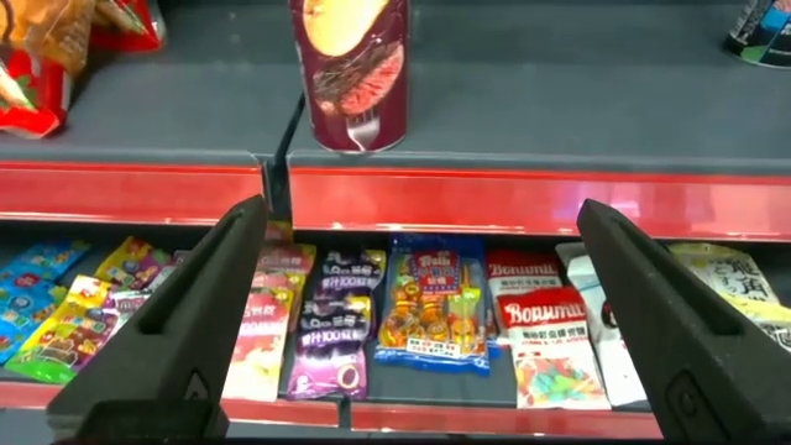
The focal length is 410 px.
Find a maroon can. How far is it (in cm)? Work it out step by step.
Pixel: (350, 74)
Edges: (303, 76), (407, 76)
Span in pixels = 407 - 303 = 104 px
True span ≈ 6.0 cm
Depth = focal length * true span / span in pixels = 410 * 6.0 / 104 = 23.7 cm
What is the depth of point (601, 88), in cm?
31.2
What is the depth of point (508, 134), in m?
0.269
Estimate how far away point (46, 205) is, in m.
0.275
